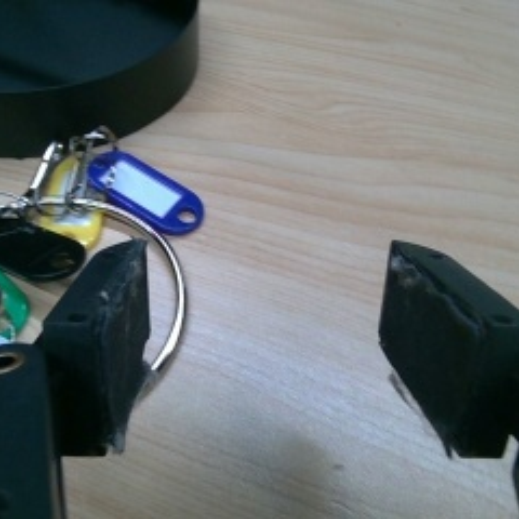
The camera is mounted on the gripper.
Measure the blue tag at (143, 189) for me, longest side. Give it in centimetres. 5 cm.
